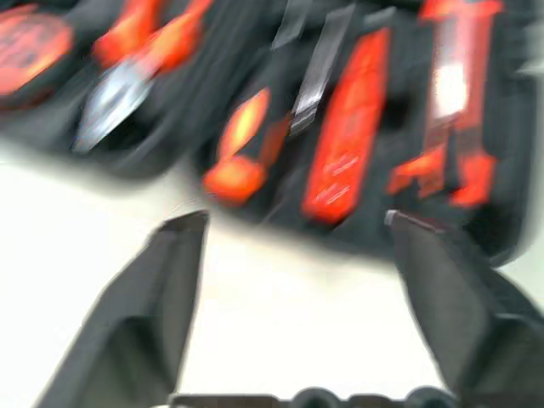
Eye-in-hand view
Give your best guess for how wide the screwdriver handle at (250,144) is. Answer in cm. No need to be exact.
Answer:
3 centimetres
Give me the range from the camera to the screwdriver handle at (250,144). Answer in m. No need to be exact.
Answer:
0.14 metres
